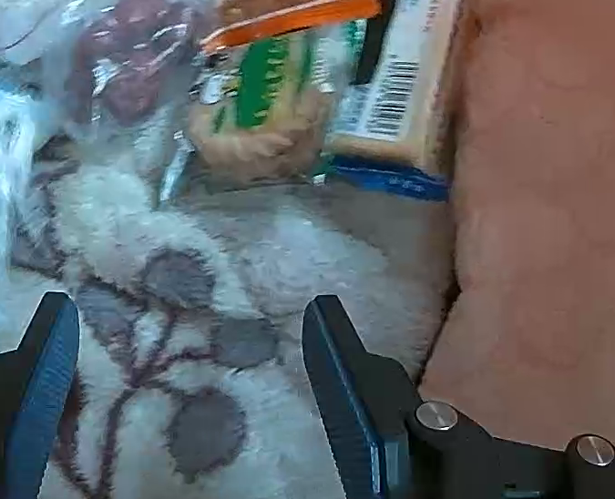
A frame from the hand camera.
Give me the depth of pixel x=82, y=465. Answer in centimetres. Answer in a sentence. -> The depth of pixel x=82, y=465 is 15.9 centimetres.
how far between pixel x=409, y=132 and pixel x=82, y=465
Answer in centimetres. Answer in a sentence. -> The Euclidean distance from pixel x=409, y=132 to pixel x=82, y=465 measures 14.3 centimetres.
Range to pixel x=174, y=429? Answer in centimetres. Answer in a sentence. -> In this image, the depth of pixel x=174, y=429 is roughly 16.4 centimetres.
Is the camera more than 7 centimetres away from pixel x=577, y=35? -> yes
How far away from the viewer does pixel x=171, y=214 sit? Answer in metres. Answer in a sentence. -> The depth of pixel x=171, y=214 is 0.177 metres.
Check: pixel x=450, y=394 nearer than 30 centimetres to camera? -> yes
